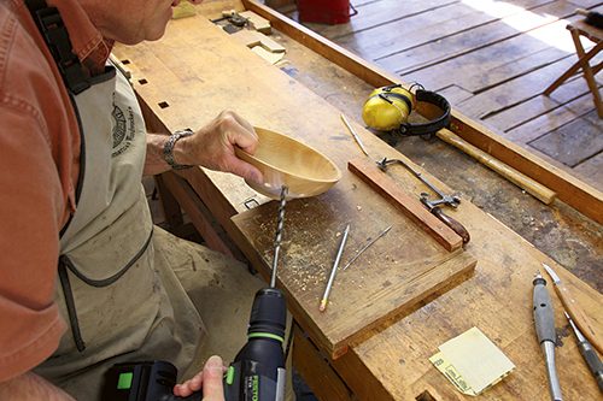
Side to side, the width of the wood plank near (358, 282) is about 344 mm.
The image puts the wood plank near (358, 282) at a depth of 772 mm.
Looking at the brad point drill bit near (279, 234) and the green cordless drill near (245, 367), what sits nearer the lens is the green cordless drill.
